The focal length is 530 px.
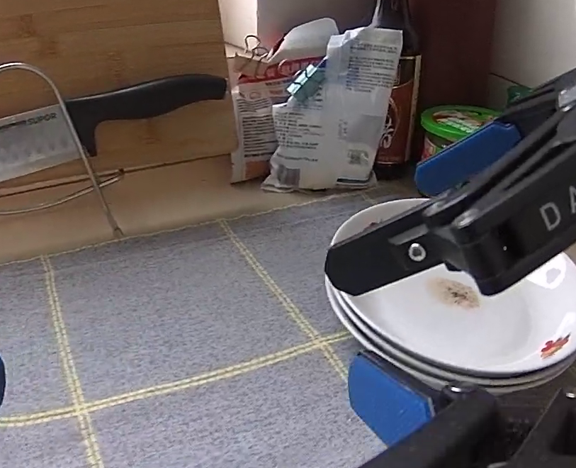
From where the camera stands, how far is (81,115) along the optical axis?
0.373 m

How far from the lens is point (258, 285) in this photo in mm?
377

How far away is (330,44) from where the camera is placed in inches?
18.11

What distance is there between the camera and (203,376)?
29.8 centimetres

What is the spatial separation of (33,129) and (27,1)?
109 mm

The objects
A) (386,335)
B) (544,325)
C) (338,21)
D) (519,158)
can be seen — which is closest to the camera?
(519,158)

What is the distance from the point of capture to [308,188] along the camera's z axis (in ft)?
1.666

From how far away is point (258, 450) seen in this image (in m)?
0.256

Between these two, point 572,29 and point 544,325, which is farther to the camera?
point 572,29

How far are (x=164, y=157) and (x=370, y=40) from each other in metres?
0.217

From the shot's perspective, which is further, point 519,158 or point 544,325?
point 544,325

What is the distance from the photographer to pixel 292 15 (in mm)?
533

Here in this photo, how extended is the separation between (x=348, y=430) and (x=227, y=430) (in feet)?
0.214

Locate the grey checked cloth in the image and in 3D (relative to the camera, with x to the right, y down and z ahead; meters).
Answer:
(155,320), at (-0.086, 0.057, 0.335)

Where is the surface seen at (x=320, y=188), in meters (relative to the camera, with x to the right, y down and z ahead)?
(0.032, -0.043, 0.509)

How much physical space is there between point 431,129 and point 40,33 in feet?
1.151

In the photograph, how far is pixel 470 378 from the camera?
10.12 inches

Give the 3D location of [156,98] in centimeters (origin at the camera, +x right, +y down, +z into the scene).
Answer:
(-10.1, -10.7, 39.7)
